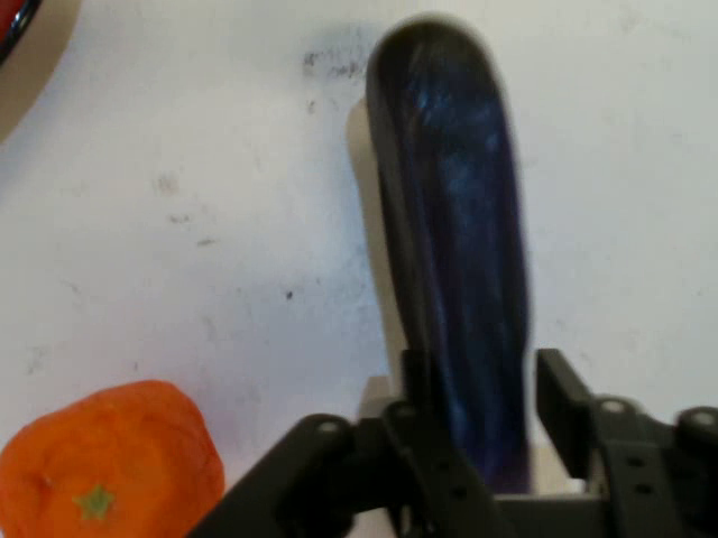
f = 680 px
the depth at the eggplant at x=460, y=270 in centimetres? 16.6 centimetres.
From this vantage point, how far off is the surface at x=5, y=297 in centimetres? 24.4 centimetres.
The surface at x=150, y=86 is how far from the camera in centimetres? 25.8 centimetres.
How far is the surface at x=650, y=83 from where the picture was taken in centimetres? 26.4 centimetres.
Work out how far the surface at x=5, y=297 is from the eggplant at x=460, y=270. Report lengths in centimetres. 17.0 centimetres.
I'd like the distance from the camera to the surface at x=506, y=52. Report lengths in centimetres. 26.4 centimetres.
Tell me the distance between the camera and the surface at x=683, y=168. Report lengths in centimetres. 25.9 centimetres.
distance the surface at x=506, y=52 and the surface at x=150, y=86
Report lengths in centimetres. 13.7 centimetres.
